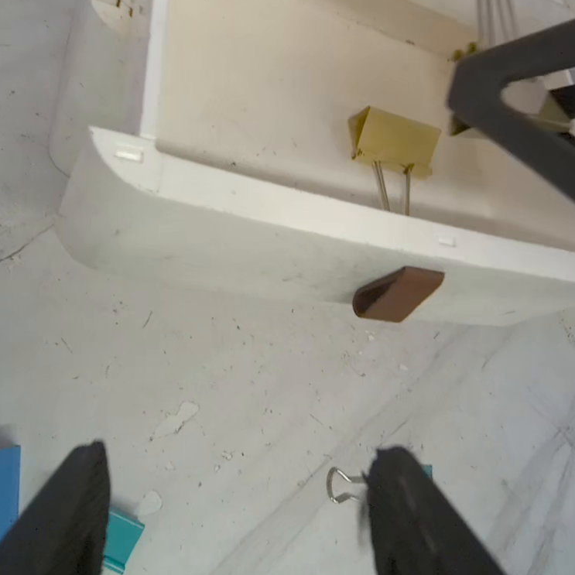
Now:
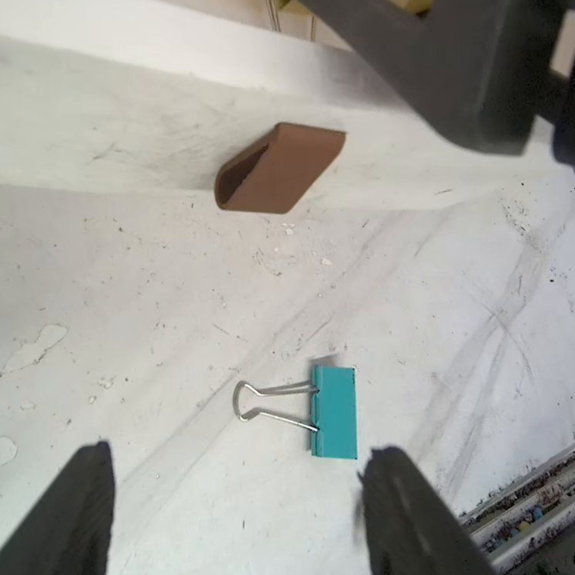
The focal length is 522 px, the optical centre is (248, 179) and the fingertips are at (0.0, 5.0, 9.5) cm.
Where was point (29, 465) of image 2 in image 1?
[170, 517]
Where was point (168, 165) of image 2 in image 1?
[324, 286]
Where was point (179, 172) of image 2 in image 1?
[329, 291]
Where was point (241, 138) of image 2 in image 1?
[378, 273]
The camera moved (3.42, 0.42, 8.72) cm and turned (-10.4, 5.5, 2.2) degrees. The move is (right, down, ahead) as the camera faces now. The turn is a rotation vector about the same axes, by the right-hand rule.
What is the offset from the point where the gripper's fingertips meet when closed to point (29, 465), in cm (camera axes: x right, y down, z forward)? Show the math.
Same point in image 1: (170, 517)
Lens distortion: small
Corrected for the turn = (170, 517) rotated by (10.4, -5.5, -2.2) degrees = (138, 403)
Shift in x = 138 - 29 = 109 px
Pixels from centre = 138 - 248 = -110 px
Depth = (focal length × move right - pixels from centre × move ahead) / shift = (522 × 3.42 - (-110) × 8.72) / 109 = (1785.24 - (-959.2)) / 109 = 2744.44 / 109 = 25.2 cm
Right of the camera ≈ -10.6 cm
Down from the camera ≈ 13.0 cm
Offset = (right, down, depth) - fingertips = (-10.6, 13.0, 25.2) - (0.0, 5.0, 9.5) = (-10.6, 8.0, 15.7) cm
If I closed now, would that point be between the fingertips? no
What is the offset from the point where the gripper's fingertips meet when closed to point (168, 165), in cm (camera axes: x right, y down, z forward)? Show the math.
Same point in image 1: (324, 286)
Lens distortion: small
Corrected for the turn = (324, 286) rotated by (10.4, -5.5, -2.2) degrees = (274, 187)
Shift in x = 274 - 168 = 106 px
Pixels from centre = 274 - 248 = 26 px
Depth = (focal length × move right - pixels from centre × move ahead) / shift = (522 × 3.42 - 26 × 8.72) / 106 = (1785.24 - 226.72) / 106 = 1558.52 / 106 = 14.7 cm
Right of the camera = (x - centre x) × depth / focal length = (168 - 248) × 14.7 / 522 = -2.3 cm
Down from the camera = (y - centre y) × depth / focal length = (165 - 179) × 14.7 / 522 = -0.4 cm
Offset = (right, down, depth) - fingertips = (-2.3, -0.4, 14.7) - (0.0, 5.0, 9.5) = (-2.3, -5.4, 5.2) cm
If I closed now, would that point be between the fingertips? no
